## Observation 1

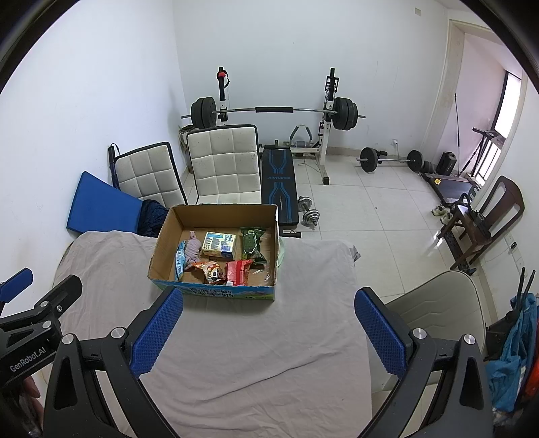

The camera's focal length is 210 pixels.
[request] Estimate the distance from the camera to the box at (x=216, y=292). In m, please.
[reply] 0.49
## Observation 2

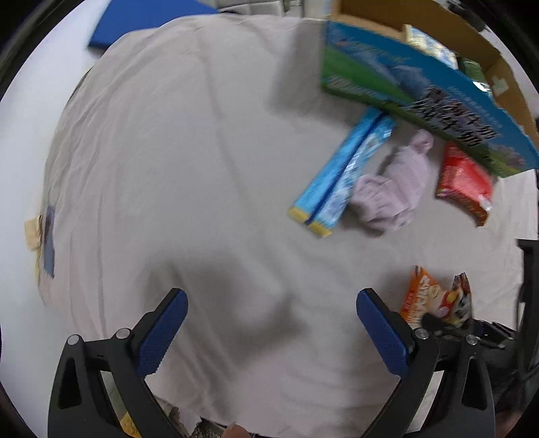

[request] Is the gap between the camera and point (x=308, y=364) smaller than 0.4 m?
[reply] Yes.
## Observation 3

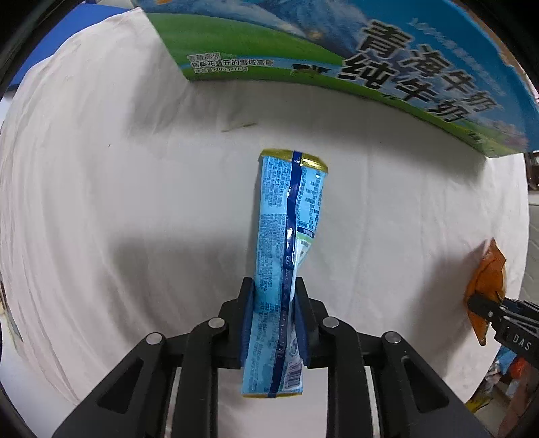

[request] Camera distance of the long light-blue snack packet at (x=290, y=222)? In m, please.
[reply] 0.11
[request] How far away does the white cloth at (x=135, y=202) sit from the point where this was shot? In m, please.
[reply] 0.12
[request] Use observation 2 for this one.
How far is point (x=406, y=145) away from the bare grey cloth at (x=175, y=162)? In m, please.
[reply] 0.25
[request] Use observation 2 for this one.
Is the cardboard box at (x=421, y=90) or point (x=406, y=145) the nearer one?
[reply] cardboard box at (x=421, y=90)
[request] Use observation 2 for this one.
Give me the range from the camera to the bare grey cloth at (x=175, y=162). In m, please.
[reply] 0.20
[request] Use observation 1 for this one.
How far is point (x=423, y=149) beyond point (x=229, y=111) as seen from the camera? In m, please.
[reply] 0.43
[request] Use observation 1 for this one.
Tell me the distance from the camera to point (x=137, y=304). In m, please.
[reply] 0.50
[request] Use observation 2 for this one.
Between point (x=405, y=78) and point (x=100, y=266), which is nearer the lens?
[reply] point (x=405, y=78)
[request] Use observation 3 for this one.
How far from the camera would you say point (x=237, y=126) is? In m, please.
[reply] 0.12
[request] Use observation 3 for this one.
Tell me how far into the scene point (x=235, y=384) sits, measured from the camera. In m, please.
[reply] 0.12
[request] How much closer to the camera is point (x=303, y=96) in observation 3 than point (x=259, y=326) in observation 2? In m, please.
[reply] 0.07
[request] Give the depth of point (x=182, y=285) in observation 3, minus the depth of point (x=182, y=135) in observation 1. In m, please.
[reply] -1.64
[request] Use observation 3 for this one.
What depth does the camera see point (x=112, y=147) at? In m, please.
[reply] 0.12
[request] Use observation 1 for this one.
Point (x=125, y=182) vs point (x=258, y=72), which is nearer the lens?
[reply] point (x=125, y=182)
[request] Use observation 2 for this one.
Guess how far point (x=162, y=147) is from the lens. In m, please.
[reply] 0.21
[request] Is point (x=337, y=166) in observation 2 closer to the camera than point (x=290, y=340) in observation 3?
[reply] No.
